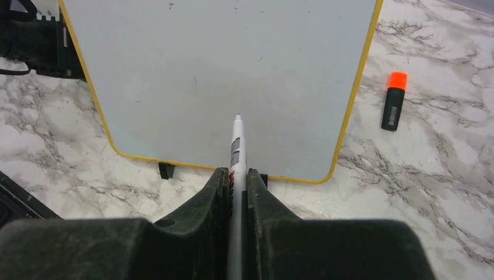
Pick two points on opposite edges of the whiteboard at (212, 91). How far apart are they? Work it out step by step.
Real size: about 34.5 cm
Edge pixels: (92, 91), (355, 91)
Size in the image = 355 - 92 = 263 px
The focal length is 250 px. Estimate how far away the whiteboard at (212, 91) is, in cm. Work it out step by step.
Distance from the camera = focal length * real size / size in the image = 250 * 34.5 / 263 = 32.8 cm
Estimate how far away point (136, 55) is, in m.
0.306
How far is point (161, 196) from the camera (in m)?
0.418
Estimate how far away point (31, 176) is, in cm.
44.9
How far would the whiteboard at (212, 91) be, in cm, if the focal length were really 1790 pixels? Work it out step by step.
Distance from the camera = focal length * real size / size in the image = 1790 * 34.5 / 263 = 234.8 cm
